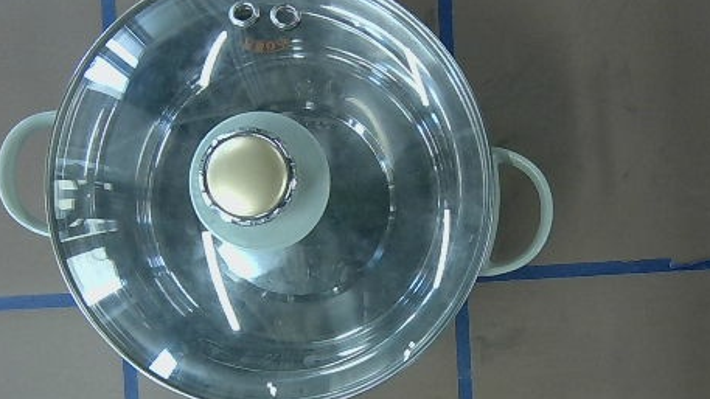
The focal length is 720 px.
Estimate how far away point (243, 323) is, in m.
0.45
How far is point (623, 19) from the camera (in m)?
0.51
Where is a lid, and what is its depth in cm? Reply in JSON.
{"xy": [274, 179], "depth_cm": 32.5}
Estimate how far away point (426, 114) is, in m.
0.41
